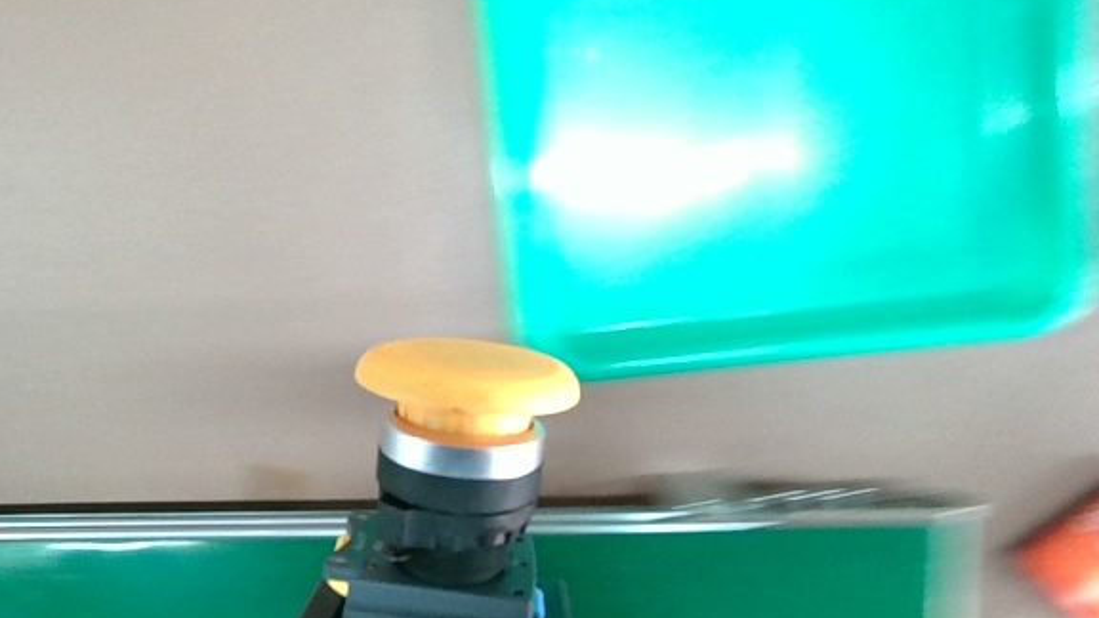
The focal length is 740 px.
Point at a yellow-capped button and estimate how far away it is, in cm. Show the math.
Position in the image: (477, 391)
Endpoints: (373, 391), (579, 391)
Size in the image = 579 − 373 = 206 px
True size ≈ 3.7 cm
Depth = focal length × true size / size in the image = 740 × 3.7 / 206 = 13.3 cm
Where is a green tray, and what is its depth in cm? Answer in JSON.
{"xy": [787, 119], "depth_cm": 33.8}
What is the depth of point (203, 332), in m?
0.371
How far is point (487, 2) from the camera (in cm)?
32.2
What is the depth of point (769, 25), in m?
0.333
